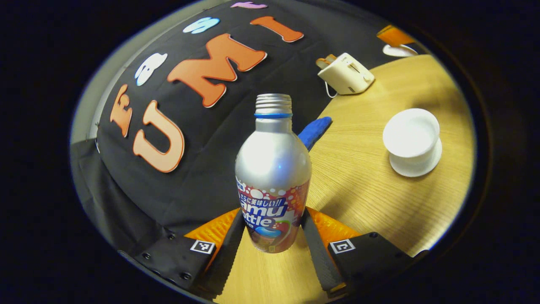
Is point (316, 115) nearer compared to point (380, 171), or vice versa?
point (380, 171)

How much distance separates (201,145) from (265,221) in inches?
17.80

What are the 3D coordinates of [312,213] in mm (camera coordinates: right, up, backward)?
(43, -68, -120)

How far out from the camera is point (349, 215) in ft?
0.45

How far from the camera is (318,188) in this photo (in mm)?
231

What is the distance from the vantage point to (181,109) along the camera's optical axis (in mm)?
407

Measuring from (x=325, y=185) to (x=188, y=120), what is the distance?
1.636ft

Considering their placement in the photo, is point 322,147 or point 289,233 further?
point 322,147

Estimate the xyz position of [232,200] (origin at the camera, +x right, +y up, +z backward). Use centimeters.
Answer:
(-16.2, -22.9, -53.7)

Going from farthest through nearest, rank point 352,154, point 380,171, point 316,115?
1. point 316,115
2. point 352,154
3. point 380,171

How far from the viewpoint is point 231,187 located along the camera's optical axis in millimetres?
526

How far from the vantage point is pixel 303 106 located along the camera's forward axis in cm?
52.5

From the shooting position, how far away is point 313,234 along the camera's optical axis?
3.60 inches

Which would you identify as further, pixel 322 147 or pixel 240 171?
pixel 322 147

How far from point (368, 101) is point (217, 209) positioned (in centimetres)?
72.7

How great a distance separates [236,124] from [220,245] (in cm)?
45.7

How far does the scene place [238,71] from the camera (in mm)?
416

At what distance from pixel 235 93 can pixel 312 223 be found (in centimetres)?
49.4

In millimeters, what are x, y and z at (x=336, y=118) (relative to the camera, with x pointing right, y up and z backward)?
(219, 133, -396)

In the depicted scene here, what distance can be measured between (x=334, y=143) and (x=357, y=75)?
29.5 cm

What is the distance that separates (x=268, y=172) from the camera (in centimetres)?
8.3

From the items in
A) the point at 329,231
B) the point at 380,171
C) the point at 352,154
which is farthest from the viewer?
the point at 352,154

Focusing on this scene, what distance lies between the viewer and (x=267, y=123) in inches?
3.46
